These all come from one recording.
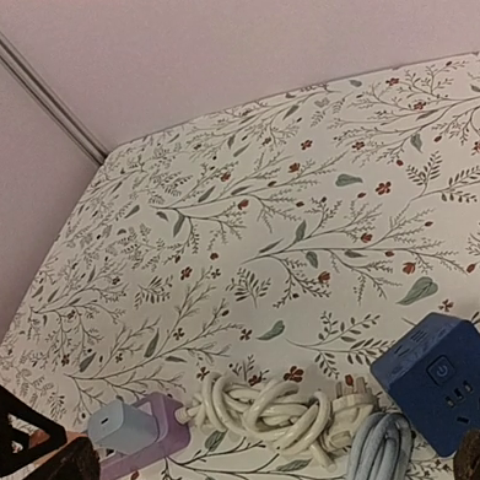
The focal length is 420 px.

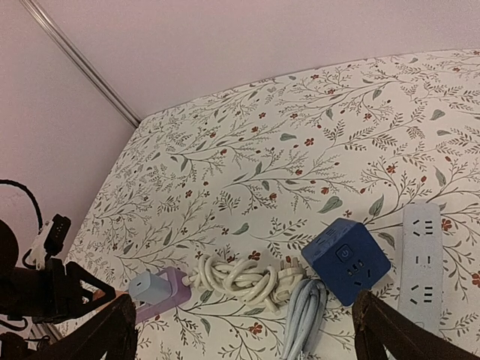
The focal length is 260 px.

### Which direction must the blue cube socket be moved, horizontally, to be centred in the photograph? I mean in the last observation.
left

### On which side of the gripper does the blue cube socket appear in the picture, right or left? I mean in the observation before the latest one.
right

